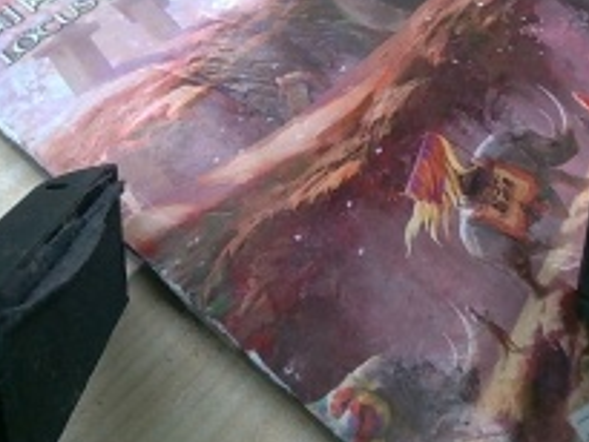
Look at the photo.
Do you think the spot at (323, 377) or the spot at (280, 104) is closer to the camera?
spot at (323, 377)
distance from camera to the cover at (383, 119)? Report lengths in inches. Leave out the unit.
4.6
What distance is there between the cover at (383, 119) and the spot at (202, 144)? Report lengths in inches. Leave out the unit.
1.3
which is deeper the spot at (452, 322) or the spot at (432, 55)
spot at (432, 55)
